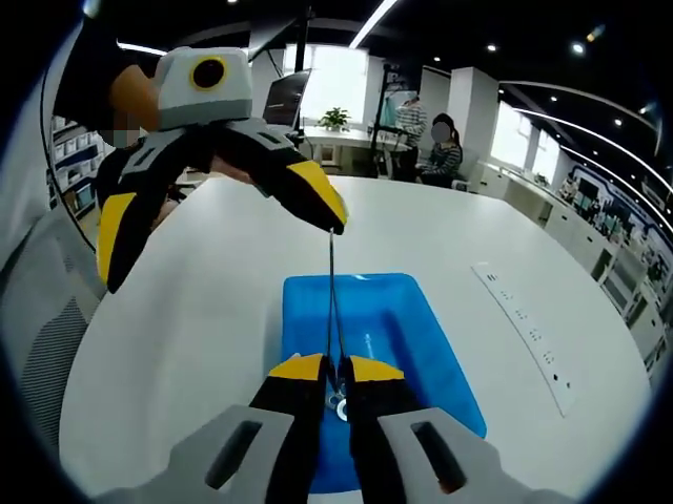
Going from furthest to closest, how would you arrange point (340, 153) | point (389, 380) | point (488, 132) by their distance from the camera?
1. point (488, 132)
2. point (340, 153)
3. point (389, 380)

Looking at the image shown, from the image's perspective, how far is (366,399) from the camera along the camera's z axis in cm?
6.9

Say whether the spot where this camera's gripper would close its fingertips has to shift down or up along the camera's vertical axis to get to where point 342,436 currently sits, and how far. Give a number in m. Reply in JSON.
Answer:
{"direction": "down", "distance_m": 0.070}

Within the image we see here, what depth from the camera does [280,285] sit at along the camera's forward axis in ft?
0.830

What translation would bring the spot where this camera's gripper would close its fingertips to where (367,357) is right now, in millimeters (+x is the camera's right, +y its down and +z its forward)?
(23, 30, 59)

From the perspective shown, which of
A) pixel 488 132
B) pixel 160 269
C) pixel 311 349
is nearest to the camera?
pixel 311 349

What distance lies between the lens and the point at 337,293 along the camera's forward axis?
0.665 ft

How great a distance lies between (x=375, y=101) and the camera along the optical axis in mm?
3425

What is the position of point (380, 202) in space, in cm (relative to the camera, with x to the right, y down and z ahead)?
(9.9, -12.7, 50.4)

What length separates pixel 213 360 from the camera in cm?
16.1

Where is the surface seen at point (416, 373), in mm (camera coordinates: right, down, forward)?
(69, 103, 167)

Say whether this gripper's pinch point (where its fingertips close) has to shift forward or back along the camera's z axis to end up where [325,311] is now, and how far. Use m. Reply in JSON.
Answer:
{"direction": "forward", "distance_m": 0.084}

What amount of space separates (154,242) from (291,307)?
0.315 m

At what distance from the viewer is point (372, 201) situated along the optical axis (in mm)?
505

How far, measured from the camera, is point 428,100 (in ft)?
10.849

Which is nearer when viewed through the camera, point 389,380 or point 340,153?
point 389,380

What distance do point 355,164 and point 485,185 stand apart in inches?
76.18

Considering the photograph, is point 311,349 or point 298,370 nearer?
point 298,370

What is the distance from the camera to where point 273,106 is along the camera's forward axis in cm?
71.9

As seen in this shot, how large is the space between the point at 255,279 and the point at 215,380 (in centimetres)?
13.3

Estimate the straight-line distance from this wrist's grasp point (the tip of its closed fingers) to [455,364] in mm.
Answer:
82

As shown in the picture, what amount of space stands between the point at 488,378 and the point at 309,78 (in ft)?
2.794

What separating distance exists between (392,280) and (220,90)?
0.717ft

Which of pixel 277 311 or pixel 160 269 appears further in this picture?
pixel 160 269

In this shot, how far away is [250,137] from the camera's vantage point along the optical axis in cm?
12.4

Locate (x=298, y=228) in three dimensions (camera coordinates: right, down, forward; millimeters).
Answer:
(-66, -46, 364)

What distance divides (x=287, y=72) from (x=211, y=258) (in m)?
4.476
